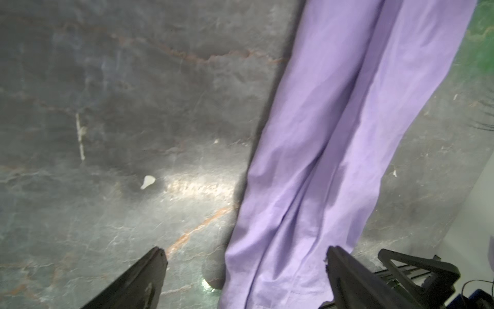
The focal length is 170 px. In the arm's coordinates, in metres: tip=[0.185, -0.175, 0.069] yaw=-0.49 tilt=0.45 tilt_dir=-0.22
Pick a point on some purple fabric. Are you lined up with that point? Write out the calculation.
Purple fabric: at (374, 50)
Where the gripper would land: (214, 194)
Gap right in the image ~ 0.127 m
Gap up in the image ~ 0.106 m
Image right, in the arm's axes = (cos(yaw), sin(yaw)) = (cos(-0.49), sin(-0.49)) = (0.882, -0.471)
Image up, in the arm's axes = (-sin(yaw), cos(yaw)) = (0.471, 0.882)
Move = gap right * image right + gap up * image up = 0.127 * (0.882, -0.471) + 0.106 * (0.471, 0.882) = (0.162, 0.034) m
Goal = tip + move = (0.185, -0.175) + (0.162, 0.034) = (0.347, -0.141) m
Length of the move = sqrt(0.162**2 + 0.034**2) = 0.166 m
Lined up (within 0.02 m)? 0.166 >= 0.02, so no
